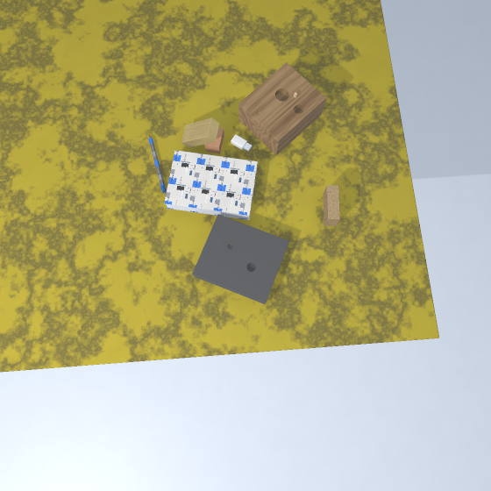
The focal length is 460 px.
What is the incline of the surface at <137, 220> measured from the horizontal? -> 0°
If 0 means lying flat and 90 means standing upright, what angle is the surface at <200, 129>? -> 40°
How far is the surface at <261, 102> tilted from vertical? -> 90°
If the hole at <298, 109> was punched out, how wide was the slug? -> 2.0 cm
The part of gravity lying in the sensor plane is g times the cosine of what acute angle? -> 76°
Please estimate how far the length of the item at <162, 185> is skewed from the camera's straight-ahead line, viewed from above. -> 17°
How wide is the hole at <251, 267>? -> 1.8 cm
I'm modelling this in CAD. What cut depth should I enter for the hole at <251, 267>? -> 0.8 cm
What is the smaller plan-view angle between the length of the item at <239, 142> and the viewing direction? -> 58°
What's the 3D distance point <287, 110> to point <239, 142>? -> 12.0 cm
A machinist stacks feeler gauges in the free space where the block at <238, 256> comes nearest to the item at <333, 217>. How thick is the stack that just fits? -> 8.6 cm
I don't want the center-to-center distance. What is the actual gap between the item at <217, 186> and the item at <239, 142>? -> 3.1 cm
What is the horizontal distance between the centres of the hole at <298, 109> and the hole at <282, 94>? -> 4.7 cm
